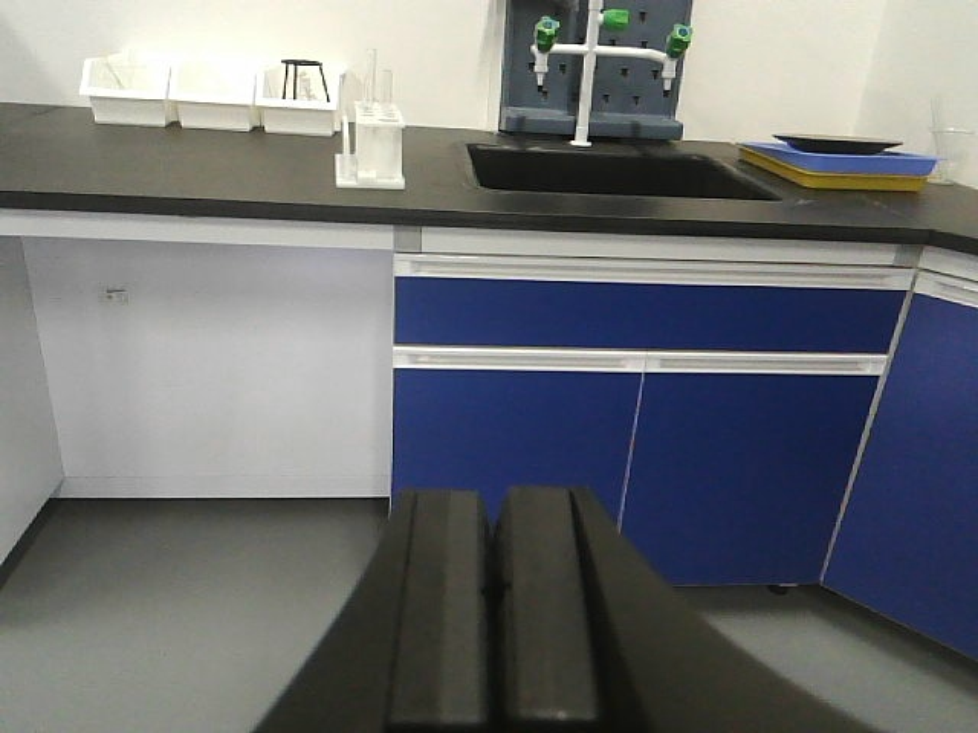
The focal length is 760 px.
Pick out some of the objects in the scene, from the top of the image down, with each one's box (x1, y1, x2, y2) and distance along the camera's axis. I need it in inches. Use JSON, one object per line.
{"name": "dark gray pegboard", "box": [500, 0, 692, 139], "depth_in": 67.8}
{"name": "white plastic bin", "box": [79, 53, 177, 127], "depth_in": 60.2}
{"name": "white plastic bin", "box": [170, 60, 260, 131], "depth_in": 63.9}
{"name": "white plastic bin", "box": [257, 64, 345, 136], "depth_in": 58.0}
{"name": "clear beaker", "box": [929, 127, 975, 185], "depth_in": 59.3}
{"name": "black shallow dish", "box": [773, 134, 902, 156], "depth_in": 54.6}
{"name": "blue plastic tray", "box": [741, 142, 937, 176], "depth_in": 51.7}
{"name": "black sink", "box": [468, 144, 778, 200], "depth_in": 62.5}
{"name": "yellow plastic tray", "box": [738, 147, 928, 191], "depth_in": 52.2}
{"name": "blue cabinet", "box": [825, 295, 978, 657], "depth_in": 49.4}
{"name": "blue cabinet", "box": [393, 370, 640, 516], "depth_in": 47.2}
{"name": "blue cabinet", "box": [623, 374, 876, 585], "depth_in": 50.5}

